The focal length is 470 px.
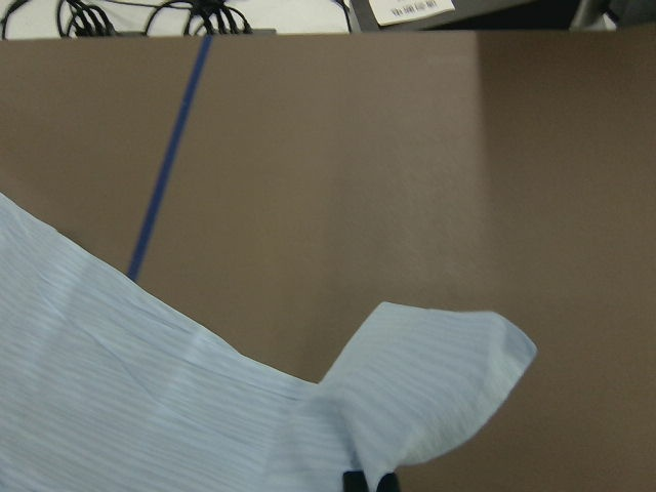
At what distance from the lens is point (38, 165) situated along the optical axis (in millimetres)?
417

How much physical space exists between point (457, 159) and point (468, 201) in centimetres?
3.8

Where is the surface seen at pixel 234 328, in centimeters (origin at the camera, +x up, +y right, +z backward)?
(-5.8, -6.6, -32.8)

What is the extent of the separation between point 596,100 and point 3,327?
484 mm

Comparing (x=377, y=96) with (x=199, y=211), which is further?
(x=377, y=96)

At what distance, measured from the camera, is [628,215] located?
0.33 meters

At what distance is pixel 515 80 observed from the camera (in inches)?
15.32

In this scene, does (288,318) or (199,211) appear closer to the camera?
(288,318)

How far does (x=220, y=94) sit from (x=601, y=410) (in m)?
0.38

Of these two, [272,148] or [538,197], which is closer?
[538,197]

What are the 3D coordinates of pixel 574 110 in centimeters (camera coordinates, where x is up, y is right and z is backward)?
(10.5, 19.1, -36.9)

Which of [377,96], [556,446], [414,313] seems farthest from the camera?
[377,96]

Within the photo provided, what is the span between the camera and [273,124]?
0.40 m

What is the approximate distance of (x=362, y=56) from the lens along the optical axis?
1.385 feet

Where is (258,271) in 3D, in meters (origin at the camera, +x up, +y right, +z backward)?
(-0.019, -0.051, -0.345)

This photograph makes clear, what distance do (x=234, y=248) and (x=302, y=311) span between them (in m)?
0.07

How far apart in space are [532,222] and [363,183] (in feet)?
0.41

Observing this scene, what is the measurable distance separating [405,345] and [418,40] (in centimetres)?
31.4

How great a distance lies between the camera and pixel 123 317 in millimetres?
342

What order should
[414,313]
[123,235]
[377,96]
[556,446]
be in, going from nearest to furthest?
[414,313] < [556,446] < [123,235] < [377,96]

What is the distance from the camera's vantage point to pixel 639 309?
299 millimetres

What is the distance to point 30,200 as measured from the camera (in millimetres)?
401

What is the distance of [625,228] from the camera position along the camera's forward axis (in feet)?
1.06
